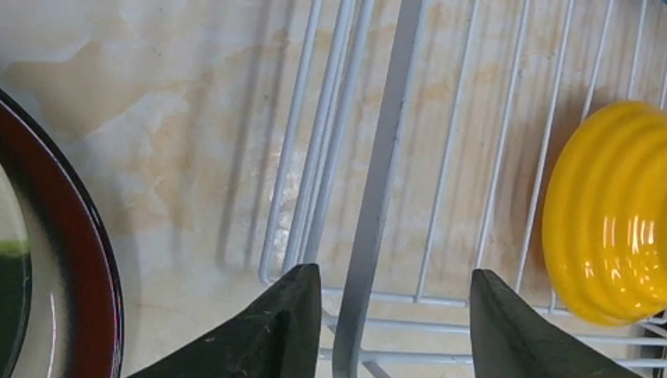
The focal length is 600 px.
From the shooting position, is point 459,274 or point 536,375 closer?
point 536,375

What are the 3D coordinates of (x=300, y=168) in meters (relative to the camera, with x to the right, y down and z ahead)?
(-0.013, -0.009, 0.258)

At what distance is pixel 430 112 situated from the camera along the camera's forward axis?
0.945 ft

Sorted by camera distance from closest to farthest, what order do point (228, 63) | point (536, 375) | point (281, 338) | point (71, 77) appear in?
1. point (536, 375)
2. point (281, 338)
3. point (71, 77)
4. point (228, 63)

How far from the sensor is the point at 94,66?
0.219 metres

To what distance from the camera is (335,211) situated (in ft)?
0.877

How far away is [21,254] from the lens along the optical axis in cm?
18.6

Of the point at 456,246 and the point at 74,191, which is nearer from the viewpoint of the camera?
the point at 74,191

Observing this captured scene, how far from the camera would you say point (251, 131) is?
24.7cm

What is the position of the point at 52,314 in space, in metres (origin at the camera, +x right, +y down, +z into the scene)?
(-0.092, 0.041, 0.206)

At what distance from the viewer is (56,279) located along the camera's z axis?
0.205m

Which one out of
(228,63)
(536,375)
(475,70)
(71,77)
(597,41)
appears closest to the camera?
(536,375)

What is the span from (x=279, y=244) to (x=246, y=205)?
0.073ft

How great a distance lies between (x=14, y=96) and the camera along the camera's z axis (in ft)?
0.683

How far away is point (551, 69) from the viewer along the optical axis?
324 mm

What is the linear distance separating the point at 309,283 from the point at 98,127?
0.416 ft

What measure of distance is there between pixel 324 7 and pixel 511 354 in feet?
0.656

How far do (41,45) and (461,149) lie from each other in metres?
0.185

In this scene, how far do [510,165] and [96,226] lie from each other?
0.205m

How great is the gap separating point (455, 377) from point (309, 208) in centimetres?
12.4

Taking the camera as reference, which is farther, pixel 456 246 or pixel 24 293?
pixel 456 246

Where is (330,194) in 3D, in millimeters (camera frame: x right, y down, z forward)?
(-1, 3, 261)

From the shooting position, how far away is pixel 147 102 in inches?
8.96
